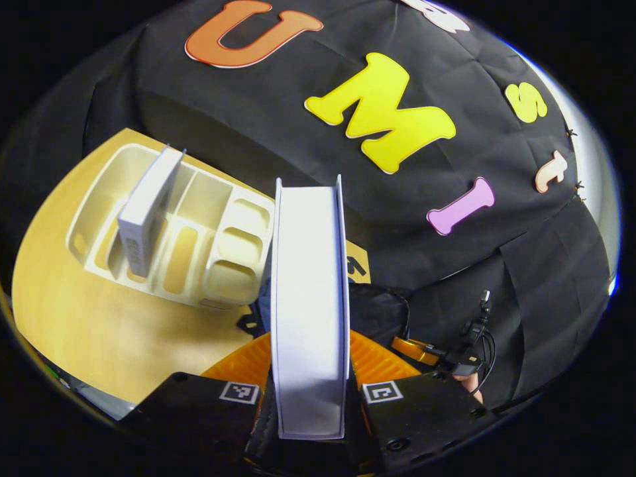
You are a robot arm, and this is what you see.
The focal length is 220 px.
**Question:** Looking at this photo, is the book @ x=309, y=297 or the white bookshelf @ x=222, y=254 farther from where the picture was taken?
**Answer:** white bookshelf

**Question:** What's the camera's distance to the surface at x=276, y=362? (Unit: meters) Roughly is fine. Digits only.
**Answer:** 0.09

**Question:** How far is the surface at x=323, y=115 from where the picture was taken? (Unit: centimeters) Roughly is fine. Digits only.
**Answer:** 46

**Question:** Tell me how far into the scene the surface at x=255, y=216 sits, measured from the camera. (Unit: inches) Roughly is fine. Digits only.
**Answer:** 16

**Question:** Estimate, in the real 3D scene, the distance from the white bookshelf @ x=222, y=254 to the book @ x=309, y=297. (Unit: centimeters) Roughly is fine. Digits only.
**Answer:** 28

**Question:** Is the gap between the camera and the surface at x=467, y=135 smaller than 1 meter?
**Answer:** yes

